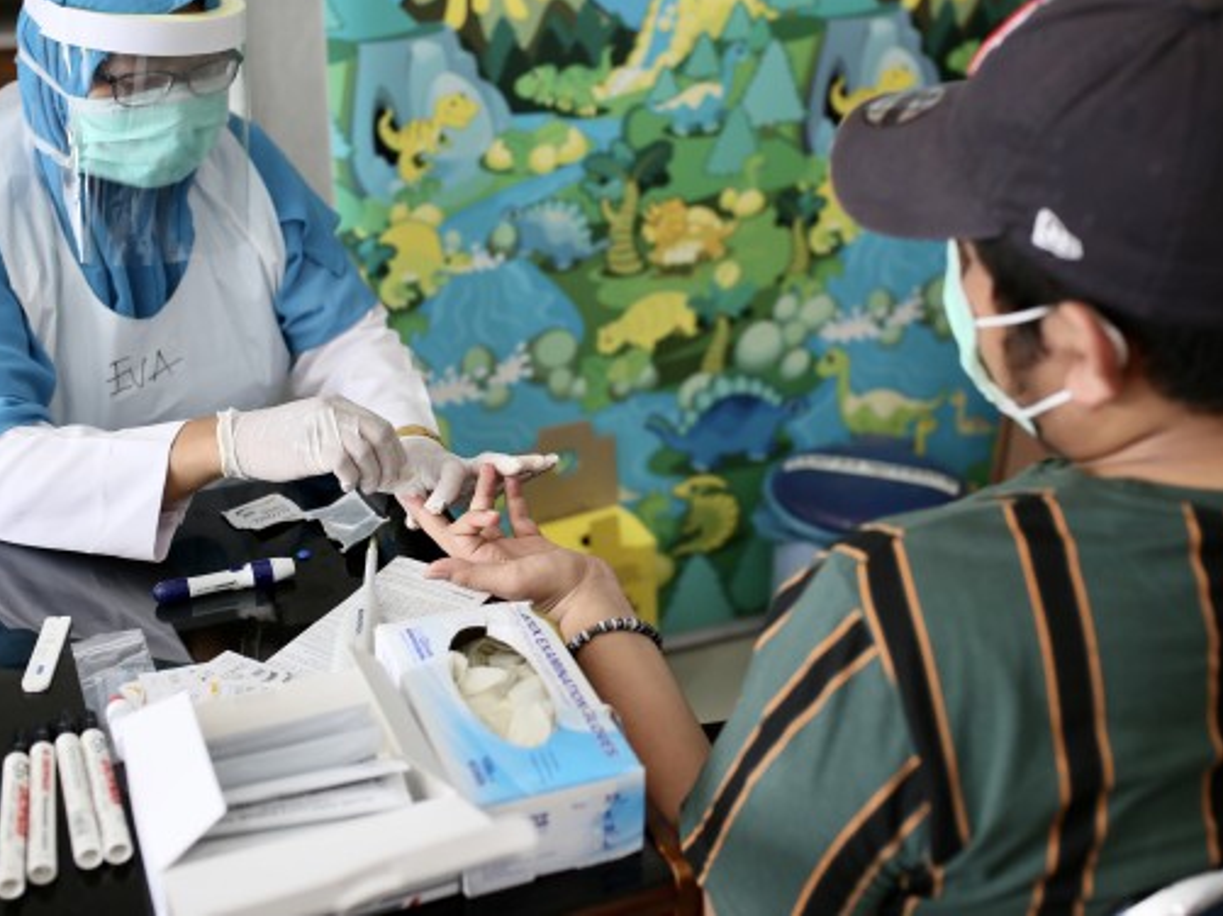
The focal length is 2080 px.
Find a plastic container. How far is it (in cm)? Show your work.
Position in the image: (844, 495)
Edge pixels: (758, 527), (934, 464)
Size in the image = √((934 - 758)² + (527 - 464)²) = 187 px
True size ≈ 23.6 cm
Distance = focal length × true size / size in the image = 2080 × 23.6 / 187 = 262.5 cm
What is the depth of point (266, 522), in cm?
167.2
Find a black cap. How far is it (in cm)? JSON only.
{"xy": [1131, 149], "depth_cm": 115.9}
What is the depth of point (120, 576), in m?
1.605
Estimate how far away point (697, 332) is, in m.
2.524
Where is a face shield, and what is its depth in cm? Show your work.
Position in the image: (142, 135)
Edge pixels: (137, 15), (147, 300)
Size in the image = √((147 - 137)² + (300 - 15)²) = 285 px
True size ≈ 24.4 cm
Distance = focal length × true size / size in the image = 2080 × 24.4 / 285 = 178.1 cm
